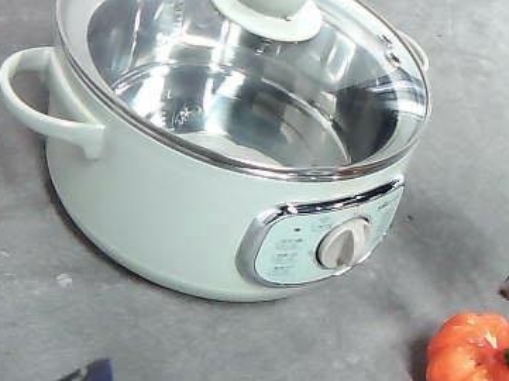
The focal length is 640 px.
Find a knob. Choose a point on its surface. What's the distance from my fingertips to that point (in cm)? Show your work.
Where the fingertips would meet: pixel (329, 377), depth ≈ 13.3 cm
Knob: pixel (343, 247), depth ≈ 39.9 cm
Ahead = object depth - fingertip depth = 39.9 - 13.3 = 26.6 cm
Right of the fingertips ≈ 0.8 cm
Down from the fingertips ≈ -2.7 cm
Straight-line distance = sqrt(ahead^2 + right^2 + down^2) = sqrt(26.6^2 + 0.8^2 + (-2.7)^2) = 26.7 cm
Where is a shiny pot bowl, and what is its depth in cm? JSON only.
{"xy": [230, 126], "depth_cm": 53.6}
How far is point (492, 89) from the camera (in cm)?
76.2
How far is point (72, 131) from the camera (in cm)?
34.5
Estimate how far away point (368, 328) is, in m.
0.471
